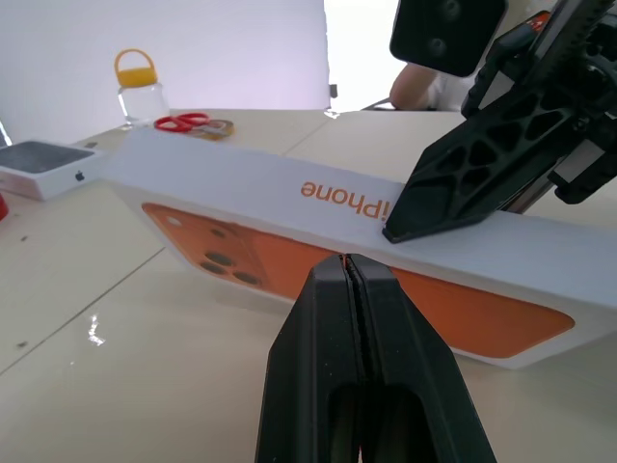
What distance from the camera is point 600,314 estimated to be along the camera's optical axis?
11.0 cm

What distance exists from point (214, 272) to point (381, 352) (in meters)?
0.156

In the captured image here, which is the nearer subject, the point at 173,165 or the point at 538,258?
the point at 538,258

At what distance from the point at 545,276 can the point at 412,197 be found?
0.147ft

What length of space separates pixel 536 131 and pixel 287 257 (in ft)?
0.317

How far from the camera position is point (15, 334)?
0.234 m

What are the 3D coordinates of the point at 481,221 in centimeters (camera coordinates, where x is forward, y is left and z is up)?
(12.2, -5.6, 0.4)

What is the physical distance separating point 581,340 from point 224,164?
139 mm

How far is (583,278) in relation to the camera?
0.108m

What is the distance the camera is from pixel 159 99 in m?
0.673

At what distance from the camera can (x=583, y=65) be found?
0.120 m

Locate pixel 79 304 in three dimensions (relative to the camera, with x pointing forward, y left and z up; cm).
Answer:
(25.4, 15.2, -4.7)

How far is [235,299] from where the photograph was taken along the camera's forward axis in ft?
0.789

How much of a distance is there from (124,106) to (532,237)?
0.699 metres

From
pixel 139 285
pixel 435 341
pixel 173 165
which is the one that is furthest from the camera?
pixel 139 285

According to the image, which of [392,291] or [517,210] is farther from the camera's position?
[517,210]

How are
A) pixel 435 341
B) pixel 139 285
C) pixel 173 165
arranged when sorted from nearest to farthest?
1. pixel 435 341
2. pixel 173 165
3. pixel 139 285

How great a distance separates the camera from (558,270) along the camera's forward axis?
11.0 centimetres

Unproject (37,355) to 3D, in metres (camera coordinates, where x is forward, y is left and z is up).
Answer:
(0.217, 0.155, -0.070)

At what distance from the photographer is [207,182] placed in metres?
0.139

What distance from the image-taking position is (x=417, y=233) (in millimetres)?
121

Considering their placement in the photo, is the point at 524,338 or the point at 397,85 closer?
the point at 524,338

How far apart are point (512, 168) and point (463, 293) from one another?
0.142 feet
